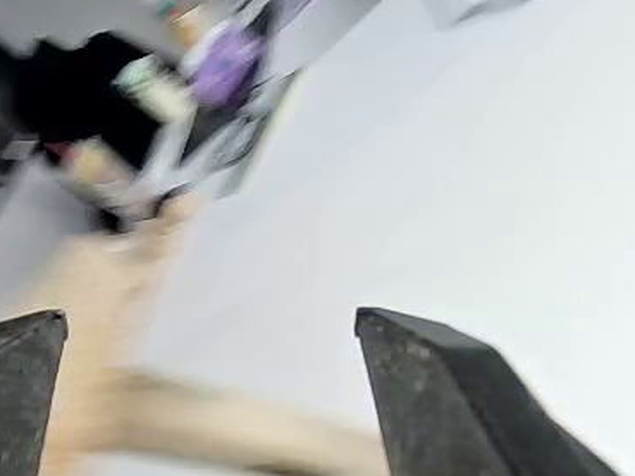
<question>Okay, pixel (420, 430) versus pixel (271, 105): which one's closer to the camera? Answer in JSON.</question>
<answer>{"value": "pixel (420, 430)"}</answer>
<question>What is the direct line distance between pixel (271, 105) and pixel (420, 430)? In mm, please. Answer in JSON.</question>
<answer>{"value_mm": 631}</answer>
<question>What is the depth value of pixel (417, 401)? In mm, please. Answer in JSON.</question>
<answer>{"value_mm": 78}</answer>
